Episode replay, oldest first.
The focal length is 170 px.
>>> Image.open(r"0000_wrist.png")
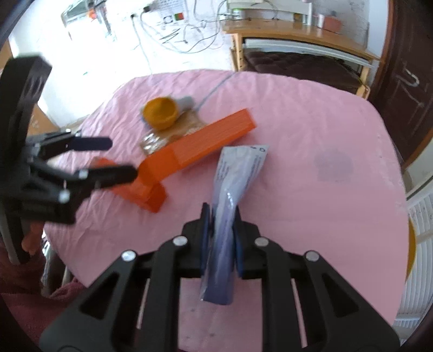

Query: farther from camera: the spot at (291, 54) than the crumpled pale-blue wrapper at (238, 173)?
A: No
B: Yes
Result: B
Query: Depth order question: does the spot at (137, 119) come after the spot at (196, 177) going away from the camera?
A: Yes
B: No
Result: A
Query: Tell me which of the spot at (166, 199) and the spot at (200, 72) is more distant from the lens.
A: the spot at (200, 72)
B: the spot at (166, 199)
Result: A
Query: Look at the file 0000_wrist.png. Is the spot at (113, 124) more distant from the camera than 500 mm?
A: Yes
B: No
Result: B
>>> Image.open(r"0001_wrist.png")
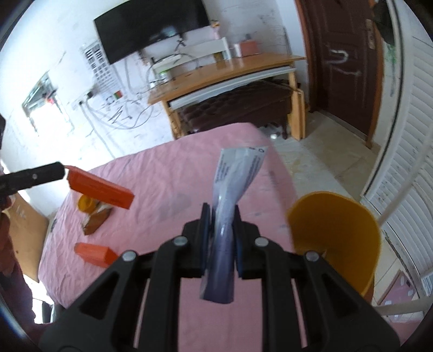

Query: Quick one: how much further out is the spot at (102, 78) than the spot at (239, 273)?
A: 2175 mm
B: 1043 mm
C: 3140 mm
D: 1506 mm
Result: B
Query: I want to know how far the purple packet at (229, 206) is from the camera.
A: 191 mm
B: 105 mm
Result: B
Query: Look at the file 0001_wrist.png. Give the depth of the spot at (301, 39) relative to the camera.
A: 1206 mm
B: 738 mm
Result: A
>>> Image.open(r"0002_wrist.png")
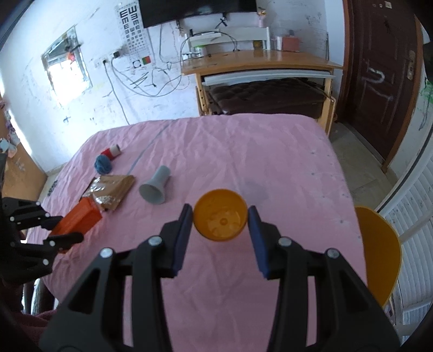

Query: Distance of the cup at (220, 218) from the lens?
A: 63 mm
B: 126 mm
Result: B
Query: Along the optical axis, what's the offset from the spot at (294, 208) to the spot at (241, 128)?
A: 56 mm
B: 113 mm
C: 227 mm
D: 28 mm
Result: B
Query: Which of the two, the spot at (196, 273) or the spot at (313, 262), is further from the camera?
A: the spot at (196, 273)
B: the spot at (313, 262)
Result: A
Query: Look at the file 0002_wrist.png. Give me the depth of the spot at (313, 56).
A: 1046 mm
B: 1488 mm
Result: A
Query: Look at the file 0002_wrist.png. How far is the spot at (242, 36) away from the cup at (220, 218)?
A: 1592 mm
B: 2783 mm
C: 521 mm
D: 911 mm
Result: A
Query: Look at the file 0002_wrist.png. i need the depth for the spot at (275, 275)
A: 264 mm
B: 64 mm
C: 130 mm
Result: B
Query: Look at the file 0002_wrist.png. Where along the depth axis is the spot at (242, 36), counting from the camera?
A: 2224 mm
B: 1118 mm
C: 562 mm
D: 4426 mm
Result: B
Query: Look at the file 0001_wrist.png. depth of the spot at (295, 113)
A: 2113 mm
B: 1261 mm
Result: B
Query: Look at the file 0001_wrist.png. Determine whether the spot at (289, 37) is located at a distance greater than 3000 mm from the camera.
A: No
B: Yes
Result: A
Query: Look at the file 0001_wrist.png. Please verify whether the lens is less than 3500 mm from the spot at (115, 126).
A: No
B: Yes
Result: B
